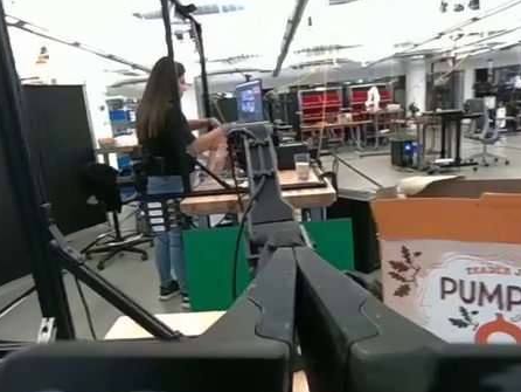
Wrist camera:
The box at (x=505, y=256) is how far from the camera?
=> About 10.6 in.
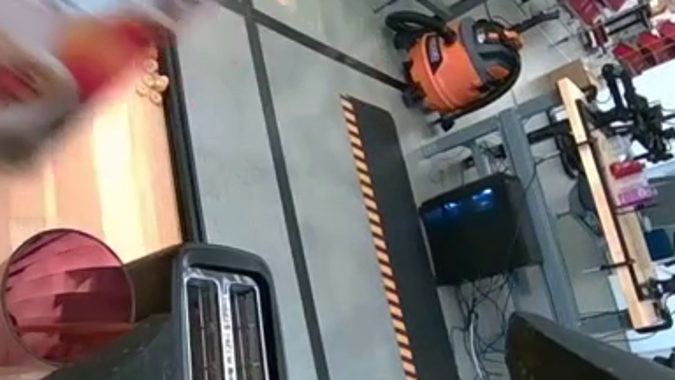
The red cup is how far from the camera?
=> About 16.5 in.
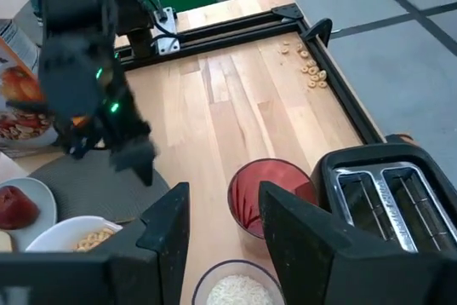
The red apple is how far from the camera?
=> About 16.9 in.
